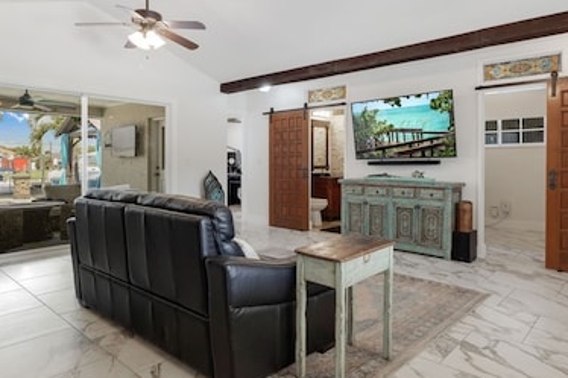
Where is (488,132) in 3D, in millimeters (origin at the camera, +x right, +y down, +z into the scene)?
(3612, -1011, 6706)

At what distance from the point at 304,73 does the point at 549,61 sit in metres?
3.12

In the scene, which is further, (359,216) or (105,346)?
(359,216)

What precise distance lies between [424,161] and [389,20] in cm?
203

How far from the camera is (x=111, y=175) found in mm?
5903

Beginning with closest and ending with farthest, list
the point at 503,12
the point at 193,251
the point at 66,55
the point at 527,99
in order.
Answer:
the point at 193,251
the point at 503,12
the point at 66,55
the point at 527,99

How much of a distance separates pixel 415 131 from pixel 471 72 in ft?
3.32

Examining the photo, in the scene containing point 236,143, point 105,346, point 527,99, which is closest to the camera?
point 105,346

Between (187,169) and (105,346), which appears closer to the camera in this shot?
(105,346)

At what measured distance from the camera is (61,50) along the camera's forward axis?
496 centimetres

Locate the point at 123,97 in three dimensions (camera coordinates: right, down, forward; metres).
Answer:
(-2.35, -1.36, 5.64)

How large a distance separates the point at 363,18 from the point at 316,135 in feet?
12.6

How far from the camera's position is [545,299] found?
3431 millimetres

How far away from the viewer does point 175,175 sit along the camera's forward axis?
6.45m

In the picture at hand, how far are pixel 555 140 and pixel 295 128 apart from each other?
380 cm

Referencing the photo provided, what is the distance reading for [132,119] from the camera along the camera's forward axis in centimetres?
610

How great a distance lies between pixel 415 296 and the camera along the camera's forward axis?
11.5 ft

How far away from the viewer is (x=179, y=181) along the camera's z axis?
653 cm

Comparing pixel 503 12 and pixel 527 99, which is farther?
pixel 527 99

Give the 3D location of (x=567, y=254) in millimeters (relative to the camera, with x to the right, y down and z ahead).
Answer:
(3085, 695, 4209)

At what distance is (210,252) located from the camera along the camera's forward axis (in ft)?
6.77

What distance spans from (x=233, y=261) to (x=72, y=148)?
14.7 ft

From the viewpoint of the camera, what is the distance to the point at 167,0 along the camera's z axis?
4844 millimetres
